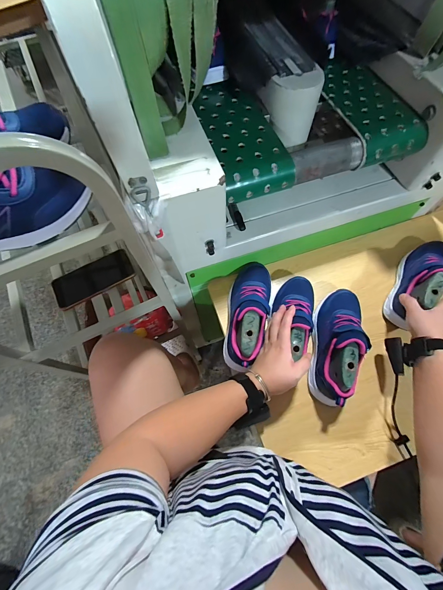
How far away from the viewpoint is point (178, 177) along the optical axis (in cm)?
38.1

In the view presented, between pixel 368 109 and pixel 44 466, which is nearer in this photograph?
pixel 368 109

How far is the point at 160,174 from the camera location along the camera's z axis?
385mm

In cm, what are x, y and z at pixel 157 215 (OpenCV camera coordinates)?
(-9.2, -11.4, 37.4)

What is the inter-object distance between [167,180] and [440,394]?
0.542 m

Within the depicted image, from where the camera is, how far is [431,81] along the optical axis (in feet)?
1.521

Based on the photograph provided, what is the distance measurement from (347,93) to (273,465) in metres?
0.679

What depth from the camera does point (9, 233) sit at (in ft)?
0.909

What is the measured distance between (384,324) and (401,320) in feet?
0.150

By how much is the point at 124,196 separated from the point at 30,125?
0.424 feet

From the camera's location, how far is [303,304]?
1.782 feet

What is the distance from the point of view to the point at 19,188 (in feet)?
0.880

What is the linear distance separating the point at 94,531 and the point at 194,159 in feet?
1.427

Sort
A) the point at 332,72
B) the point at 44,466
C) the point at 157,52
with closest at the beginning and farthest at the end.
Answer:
the point at 157,52, the point at 332,72, the point at 44,466

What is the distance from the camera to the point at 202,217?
43.5 centimetres

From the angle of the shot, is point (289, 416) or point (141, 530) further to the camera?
point (289, 416)

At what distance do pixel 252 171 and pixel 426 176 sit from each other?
39.4 centimetres

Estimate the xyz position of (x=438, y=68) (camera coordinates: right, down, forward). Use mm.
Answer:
(390, -409, 469)

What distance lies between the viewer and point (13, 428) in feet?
4.071

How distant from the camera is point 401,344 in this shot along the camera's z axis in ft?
1.701

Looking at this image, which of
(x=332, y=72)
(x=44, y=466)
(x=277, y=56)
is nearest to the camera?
(x=277, y=56)

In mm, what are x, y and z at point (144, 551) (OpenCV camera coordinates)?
(-56, 186, 189)

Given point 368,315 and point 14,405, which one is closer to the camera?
point 368,315
